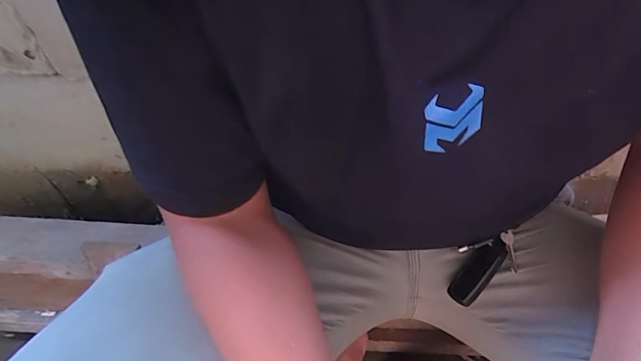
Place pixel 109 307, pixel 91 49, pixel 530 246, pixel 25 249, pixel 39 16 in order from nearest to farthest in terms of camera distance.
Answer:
1. pixel 91 49
2. pixel 109 307
3. pixel 530 246
4. pixel 39 16
5. pixel 25 249

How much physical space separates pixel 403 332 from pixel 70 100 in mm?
644

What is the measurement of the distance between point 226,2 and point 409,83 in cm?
9.2

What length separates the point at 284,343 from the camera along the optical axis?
26.6cm

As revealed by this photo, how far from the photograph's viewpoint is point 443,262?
1.271ft

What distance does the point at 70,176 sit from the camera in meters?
0.788

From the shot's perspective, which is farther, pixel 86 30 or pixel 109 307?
pixel 109 307

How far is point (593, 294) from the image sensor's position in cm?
31.8

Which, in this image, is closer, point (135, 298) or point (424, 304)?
point (135, 298)

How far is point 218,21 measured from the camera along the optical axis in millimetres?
185

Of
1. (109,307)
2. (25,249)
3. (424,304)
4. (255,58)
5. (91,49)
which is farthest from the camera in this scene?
(25,249)

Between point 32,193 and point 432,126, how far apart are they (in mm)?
847

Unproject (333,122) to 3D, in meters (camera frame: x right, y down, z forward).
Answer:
(0.009, -0.033, 0.225)

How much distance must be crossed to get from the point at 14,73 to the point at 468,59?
0.649 metres

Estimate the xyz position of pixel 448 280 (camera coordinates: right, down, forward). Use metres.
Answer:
(0.135, 0.105, 0.384)

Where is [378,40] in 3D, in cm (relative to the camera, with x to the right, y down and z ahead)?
(2.8, -6.3, 17.8)

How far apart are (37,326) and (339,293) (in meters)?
0.641

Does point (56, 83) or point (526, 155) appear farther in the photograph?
point (56, 83)

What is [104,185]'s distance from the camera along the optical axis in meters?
0.819

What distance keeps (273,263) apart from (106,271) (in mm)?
172

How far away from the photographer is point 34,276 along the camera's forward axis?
0.671 meters

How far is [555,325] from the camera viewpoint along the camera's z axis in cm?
32.7

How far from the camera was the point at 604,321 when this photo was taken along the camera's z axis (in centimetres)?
27.8
